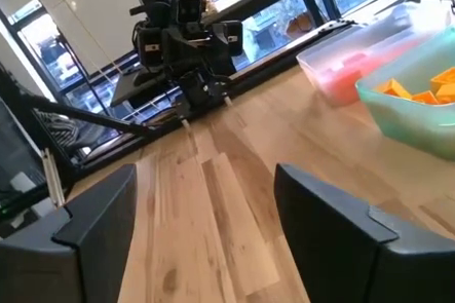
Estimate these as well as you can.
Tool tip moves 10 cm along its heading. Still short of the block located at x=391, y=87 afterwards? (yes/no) yes
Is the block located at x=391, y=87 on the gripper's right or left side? right
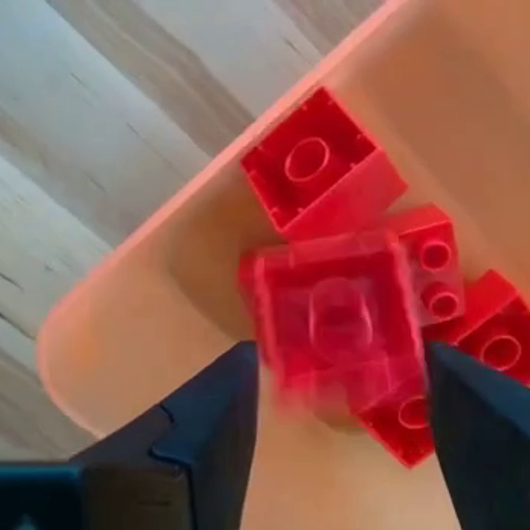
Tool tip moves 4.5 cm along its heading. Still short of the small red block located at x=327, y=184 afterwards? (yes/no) no
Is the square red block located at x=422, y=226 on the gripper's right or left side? right
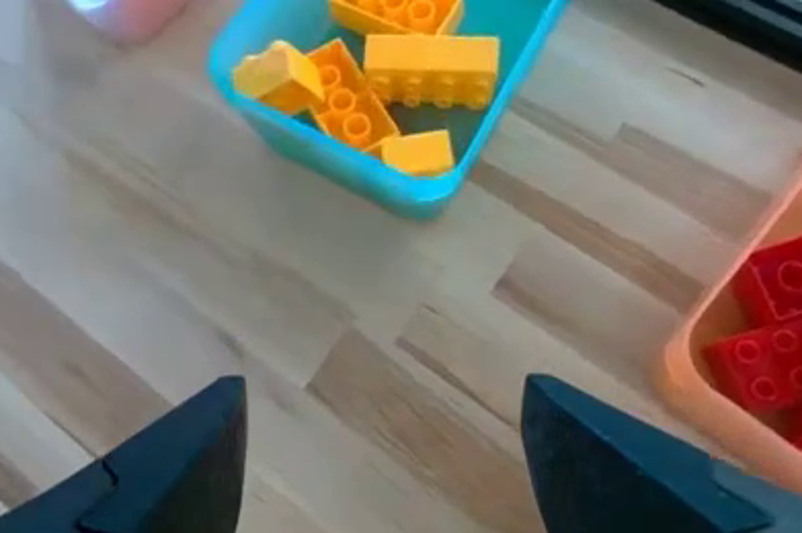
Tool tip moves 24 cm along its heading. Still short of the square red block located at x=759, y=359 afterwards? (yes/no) no
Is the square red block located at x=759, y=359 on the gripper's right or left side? right
